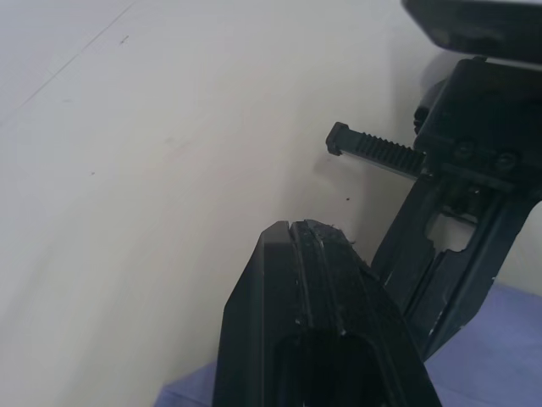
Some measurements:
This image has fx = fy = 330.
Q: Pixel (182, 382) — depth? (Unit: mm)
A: Roughly 114 mm.
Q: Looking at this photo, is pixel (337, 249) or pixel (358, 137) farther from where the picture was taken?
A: Pixel (358, 137).
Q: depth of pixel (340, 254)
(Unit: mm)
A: Roughly 71 mm.
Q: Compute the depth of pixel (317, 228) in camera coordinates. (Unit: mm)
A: Roughly 80 mm.
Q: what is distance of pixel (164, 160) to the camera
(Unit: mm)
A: Roughly 180 mm.
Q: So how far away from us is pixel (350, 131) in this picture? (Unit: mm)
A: Roughly 138 mm.
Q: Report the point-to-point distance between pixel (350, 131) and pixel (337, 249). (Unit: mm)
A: Roughly 79 mm.
